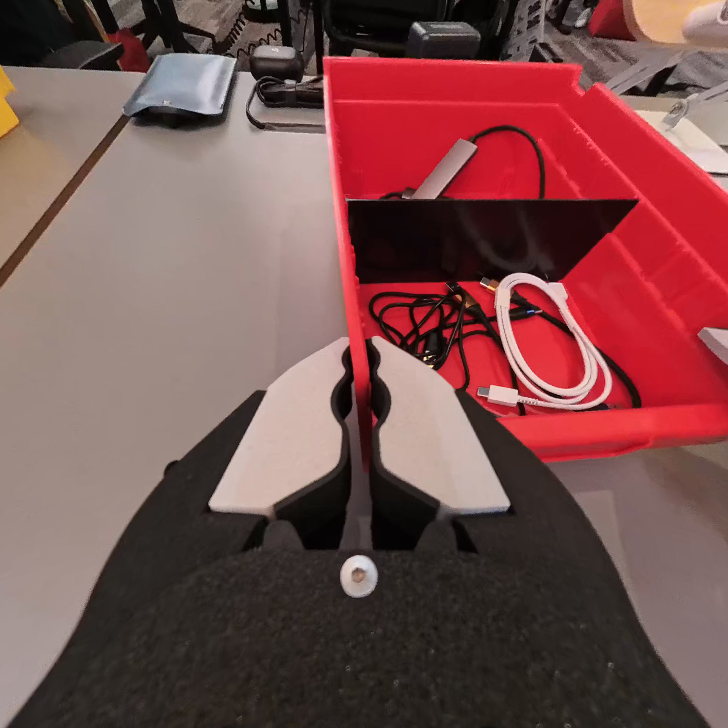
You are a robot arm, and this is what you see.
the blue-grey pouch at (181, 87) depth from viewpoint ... 38.9 cm
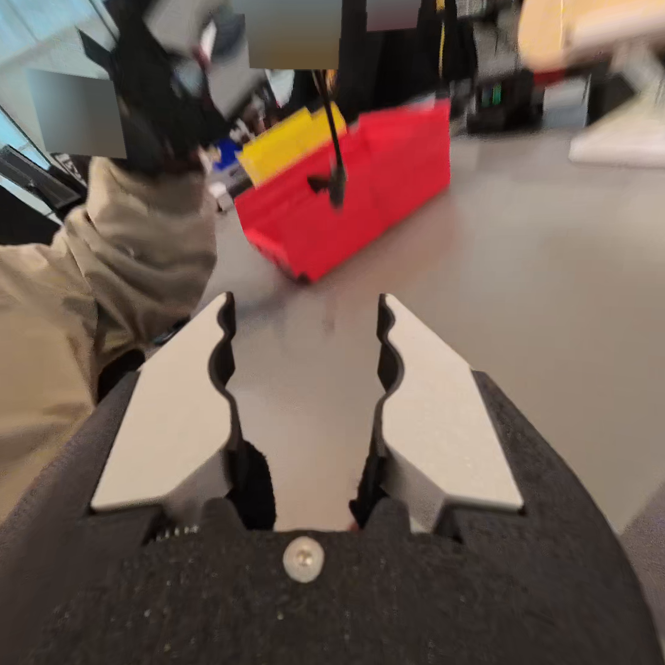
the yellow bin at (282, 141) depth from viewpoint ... 89.9 cm
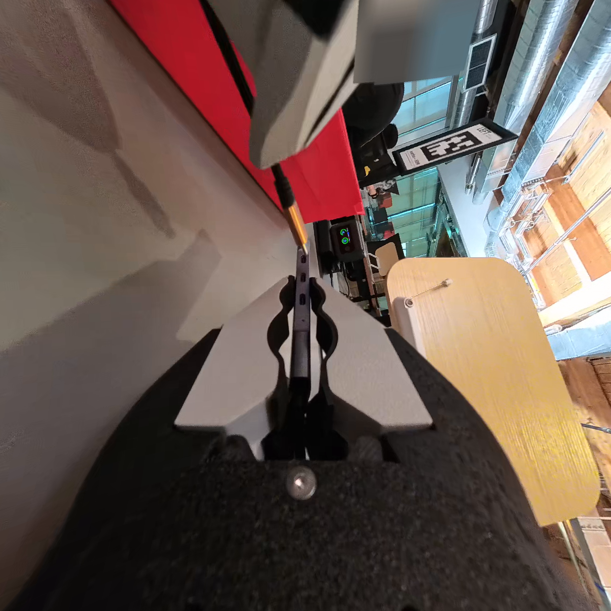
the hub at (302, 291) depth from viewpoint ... 13.3 cm
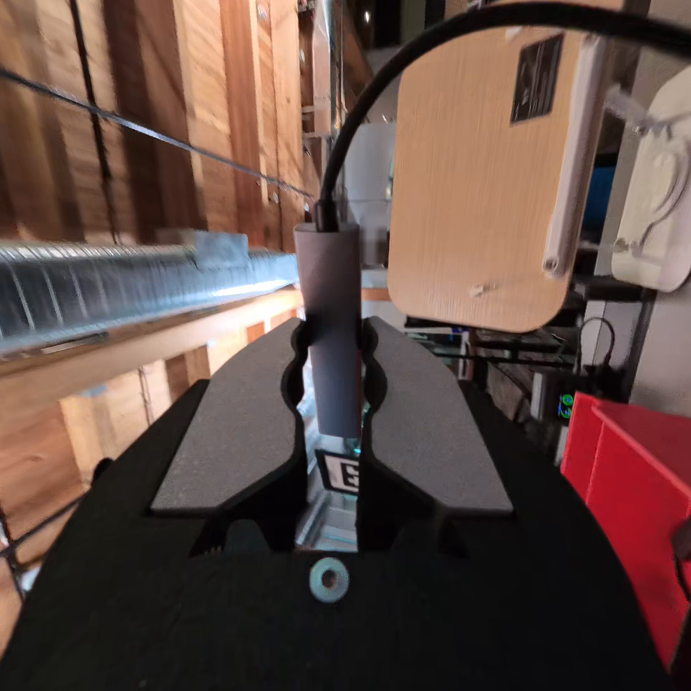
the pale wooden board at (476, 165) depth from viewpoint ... 40.0 cm
